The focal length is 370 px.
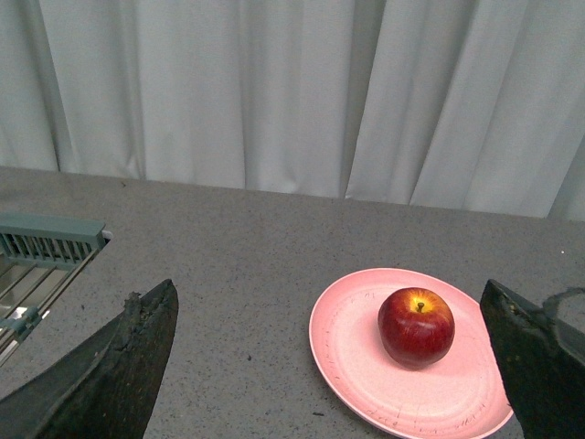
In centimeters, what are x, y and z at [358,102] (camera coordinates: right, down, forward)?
(11.6, -21.2, 63.1)

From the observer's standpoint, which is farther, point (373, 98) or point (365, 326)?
point (373, 98)

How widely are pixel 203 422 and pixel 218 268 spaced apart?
225 millimetres

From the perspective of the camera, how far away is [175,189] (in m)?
0.721

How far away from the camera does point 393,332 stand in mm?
375

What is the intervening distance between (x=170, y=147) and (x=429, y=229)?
20.04 inches

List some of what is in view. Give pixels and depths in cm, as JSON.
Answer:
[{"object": "teal slatted rack", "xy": [46, 242], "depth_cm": 60.3}]

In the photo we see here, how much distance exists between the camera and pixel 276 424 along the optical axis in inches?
13.64

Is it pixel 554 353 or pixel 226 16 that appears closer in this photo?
pixel 554 353

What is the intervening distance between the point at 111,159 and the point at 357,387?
64.3cm

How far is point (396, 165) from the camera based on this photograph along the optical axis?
0.681m

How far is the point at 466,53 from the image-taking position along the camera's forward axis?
0.546 metres

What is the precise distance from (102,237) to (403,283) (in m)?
0.476

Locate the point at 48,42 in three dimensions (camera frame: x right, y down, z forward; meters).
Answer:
(-0.414, -0.311, 0.616)

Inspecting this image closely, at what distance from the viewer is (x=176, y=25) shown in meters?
0.585

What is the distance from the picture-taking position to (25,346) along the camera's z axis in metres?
0.413

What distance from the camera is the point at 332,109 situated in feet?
2.062

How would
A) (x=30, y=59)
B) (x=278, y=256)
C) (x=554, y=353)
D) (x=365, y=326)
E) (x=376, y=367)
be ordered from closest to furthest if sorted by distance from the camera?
(x=554, y=353), (x=376, y=367), (x=365, y=326), (x=278, y=256), (x=30, y=59)
